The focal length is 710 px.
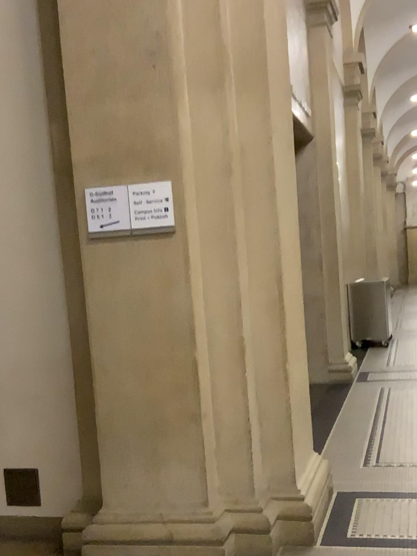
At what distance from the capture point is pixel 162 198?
331 centimetres

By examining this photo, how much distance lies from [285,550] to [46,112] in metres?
2.51

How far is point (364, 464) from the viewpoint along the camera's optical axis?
15.1ft

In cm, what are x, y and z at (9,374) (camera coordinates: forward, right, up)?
(390, -108, -53)

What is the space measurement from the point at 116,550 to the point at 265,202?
1.82m

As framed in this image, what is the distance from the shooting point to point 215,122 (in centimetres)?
341

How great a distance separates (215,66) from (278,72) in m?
0.34

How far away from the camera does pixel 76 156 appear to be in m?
3.42

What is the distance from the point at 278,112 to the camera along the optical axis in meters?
3.53

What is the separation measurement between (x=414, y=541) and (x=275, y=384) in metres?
1.01

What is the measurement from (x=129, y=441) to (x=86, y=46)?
1854 millimetres

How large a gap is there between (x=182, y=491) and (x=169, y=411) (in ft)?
1.30

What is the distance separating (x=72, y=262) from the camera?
3727 mm

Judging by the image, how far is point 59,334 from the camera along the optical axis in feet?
12.5

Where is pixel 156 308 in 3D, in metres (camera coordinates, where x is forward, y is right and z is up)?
(3.35, -0.25, -0.14)

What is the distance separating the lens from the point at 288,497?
3563mm

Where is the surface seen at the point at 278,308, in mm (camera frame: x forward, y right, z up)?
(3585, 355, -154)

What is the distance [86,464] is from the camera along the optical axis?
148 inches
